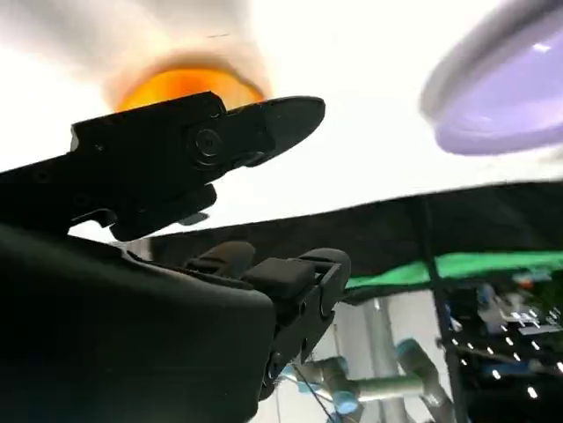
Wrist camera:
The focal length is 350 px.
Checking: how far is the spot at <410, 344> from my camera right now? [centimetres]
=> 136
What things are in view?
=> A black gripper, an orange object, a light purple dish-like object, a white surface, a strip of green material and a robot arm in the background.
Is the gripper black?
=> Yes, the gripper is black.
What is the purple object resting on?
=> A white surface
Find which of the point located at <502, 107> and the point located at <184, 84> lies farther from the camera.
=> point located at <502, 107>
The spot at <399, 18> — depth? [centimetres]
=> 19
